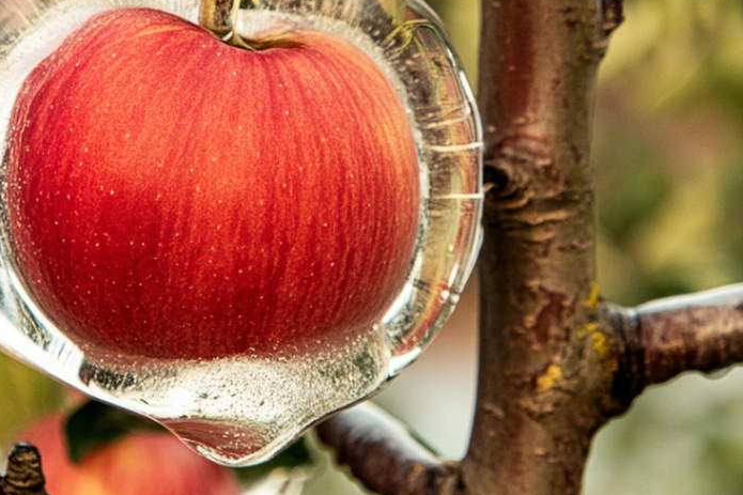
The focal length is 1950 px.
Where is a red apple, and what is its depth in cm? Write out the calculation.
Position in the image: (209, 188)
Opposite edges: (5, 168), (419, 204)
Span in the image = sqrt((419 - 5)^2 + (204 - 168)^2) = 416 px
True span ≈ 7.6 cm
Depth = focal length * true span / span in the image = 1950 * 7.6 / 416 = 35.6 cm
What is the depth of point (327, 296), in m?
0.36
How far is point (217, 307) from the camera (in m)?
0.35
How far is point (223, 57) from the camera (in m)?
0.36
